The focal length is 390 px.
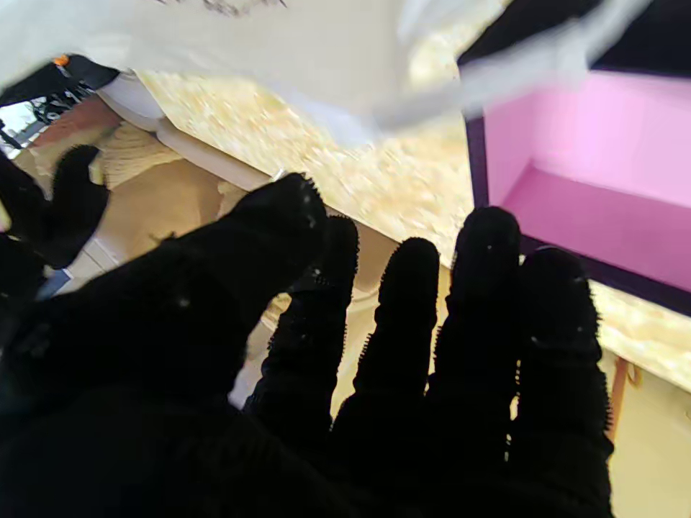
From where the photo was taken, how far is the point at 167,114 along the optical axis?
0.774 m

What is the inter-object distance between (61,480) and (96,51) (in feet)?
0.440

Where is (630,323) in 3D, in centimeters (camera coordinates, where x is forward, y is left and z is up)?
(34.5, -25.3, -5.7)

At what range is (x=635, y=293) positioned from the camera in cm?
21.0

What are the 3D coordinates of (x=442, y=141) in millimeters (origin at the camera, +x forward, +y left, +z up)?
(330, -81, 98)

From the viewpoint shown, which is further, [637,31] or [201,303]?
[637,31]

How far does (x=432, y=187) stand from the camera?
388mm

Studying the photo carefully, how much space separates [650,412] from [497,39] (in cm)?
42.2

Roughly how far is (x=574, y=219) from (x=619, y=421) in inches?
11.04

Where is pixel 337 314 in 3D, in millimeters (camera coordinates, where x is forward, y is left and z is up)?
(131, 3, -18)

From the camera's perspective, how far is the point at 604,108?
0.223 meters

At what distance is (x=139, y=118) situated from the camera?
2.765ft

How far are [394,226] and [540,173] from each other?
0.232 meters

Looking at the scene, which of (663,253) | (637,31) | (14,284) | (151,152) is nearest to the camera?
(14,284)

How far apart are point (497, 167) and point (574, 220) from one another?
0.203ft

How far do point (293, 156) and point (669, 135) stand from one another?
1.362 feet

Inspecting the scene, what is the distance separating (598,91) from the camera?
0.719 feet

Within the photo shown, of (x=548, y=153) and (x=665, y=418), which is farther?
(x=665, y=418)

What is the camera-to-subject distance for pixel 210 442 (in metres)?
0.053

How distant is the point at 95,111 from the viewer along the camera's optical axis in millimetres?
914

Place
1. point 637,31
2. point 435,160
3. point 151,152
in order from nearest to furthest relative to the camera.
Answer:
point 637,31 < point 435,160 < point 151,152

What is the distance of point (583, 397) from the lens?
9.6 centimetres
